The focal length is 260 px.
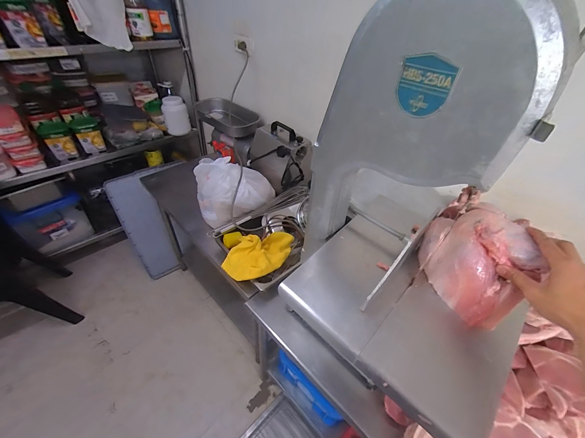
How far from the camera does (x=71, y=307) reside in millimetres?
2018

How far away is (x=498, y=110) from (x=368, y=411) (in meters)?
0.753

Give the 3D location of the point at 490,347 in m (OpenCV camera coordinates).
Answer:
(0.343, 0.223, 0.449)

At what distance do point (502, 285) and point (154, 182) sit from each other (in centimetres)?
160.8

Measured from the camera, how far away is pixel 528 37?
0.769ft

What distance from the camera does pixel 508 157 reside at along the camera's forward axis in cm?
29.2

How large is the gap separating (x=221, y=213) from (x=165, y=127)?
4.247ft

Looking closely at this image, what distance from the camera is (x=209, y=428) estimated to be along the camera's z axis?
4.458 ft

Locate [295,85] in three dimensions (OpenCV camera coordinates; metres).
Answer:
(0.019, -0.729, 1.414)

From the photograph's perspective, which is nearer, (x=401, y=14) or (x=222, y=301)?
(x=401, y=14)

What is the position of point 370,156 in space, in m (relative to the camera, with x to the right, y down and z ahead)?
(0.126, -0.102, 0.421)

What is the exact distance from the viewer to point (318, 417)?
1.217 metres

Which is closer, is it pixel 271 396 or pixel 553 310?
pixel 553 310

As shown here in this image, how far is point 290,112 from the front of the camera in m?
1.463

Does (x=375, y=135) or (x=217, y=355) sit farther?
(x=217, y=355)

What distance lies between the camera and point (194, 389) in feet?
4.909

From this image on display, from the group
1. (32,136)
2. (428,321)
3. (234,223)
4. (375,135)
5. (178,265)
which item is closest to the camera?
(375,135)

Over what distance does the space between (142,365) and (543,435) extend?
5.936ft

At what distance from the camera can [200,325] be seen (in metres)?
1.745

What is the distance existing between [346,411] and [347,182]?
629 millimetres

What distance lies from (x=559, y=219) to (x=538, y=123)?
67.7cm

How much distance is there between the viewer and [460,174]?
12.80 inches

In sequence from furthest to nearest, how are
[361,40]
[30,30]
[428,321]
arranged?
[30,30] → [428,321] → [361,40]
